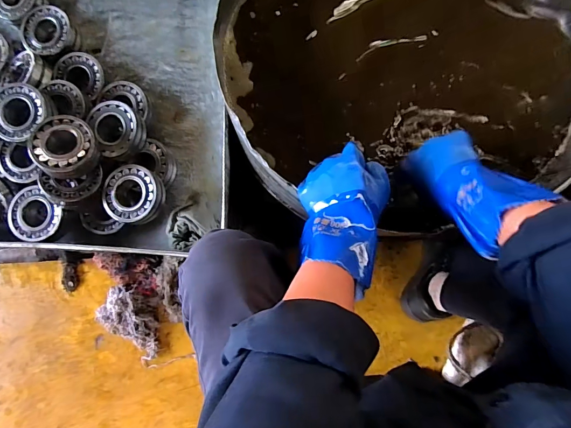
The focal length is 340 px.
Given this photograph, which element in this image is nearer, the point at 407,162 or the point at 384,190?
the point at 384,190

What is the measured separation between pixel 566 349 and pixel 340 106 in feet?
1.35

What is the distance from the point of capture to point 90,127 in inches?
24.03

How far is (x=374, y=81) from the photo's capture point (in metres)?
0.57

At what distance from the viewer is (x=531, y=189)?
0.41 meters

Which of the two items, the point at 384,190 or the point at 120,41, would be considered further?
the point at 120,41

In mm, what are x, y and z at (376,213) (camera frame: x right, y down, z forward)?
(111, 0, 443)

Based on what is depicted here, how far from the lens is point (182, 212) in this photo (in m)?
0.66

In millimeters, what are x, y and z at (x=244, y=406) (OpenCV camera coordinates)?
(-27, 126, 221)

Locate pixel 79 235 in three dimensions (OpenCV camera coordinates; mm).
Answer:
(-425, 45, 669)

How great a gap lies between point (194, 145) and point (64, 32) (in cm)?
35.6

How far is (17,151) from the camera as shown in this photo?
63.0 cm

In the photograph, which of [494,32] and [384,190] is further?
[494,32]

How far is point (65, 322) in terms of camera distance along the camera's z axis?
80.4 cm

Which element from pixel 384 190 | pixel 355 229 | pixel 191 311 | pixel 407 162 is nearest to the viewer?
pixel 191 311

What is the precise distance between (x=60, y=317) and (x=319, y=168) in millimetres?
774

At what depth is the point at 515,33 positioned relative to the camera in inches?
23.16

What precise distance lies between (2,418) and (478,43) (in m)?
1.31

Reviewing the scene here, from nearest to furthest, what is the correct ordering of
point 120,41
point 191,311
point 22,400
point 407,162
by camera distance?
1. point 191,311
2. point 407,162
3. point 120,41
4. point 22,400

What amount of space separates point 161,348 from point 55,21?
2.443 ft

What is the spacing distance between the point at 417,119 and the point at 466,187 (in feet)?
0.61

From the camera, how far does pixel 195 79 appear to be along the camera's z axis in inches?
28.59

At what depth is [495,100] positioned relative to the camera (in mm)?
581
